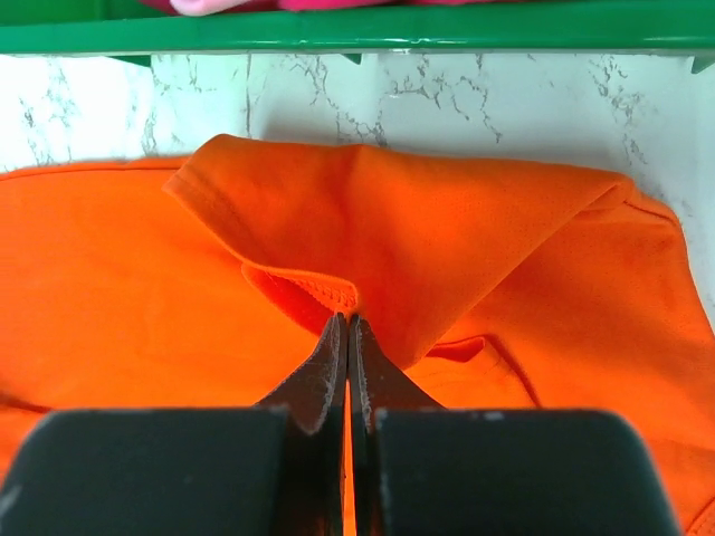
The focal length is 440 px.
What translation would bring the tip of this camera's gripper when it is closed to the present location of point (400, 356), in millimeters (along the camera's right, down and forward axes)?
(19, 13, 19)

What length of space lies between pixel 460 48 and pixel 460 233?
0.07 meters

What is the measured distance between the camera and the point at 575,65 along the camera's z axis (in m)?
0.17

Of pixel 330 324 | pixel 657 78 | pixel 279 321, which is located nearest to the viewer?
pixel 330 324

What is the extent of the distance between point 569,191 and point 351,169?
0.295ft

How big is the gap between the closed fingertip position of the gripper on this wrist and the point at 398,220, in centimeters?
5.7

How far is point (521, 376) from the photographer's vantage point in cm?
18.8

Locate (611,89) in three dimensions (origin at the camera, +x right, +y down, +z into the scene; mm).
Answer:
(99, -69, 166)

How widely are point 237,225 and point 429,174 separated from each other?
83mm

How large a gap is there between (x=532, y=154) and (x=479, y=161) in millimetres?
22

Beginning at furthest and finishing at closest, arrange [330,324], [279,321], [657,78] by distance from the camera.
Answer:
[279,321] > [657,78] > [330,324]

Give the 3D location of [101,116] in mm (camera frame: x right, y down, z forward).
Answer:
(-160, -96, 273)

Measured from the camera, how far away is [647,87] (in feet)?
0.53

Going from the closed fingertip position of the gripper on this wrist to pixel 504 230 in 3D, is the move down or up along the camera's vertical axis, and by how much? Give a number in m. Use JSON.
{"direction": "up", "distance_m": 0.035}

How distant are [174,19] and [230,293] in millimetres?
143

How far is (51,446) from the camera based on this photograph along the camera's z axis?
0.03 metres

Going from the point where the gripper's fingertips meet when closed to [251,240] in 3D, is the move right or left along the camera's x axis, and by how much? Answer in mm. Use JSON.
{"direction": "left", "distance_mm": 41}

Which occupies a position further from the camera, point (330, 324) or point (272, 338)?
point (272, 338)

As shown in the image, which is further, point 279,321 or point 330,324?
point 279,321

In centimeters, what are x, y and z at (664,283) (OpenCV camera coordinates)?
(11.9, 0.5, 16.6)

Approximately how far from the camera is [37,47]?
0.19 m

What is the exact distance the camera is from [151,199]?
0.854 feet

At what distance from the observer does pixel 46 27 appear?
189 mm

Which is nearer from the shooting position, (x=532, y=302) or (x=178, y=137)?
(x=532, y=302)

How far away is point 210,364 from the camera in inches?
10.91

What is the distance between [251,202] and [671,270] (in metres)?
0.17

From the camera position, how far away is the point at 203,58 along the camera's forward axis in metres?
0.23
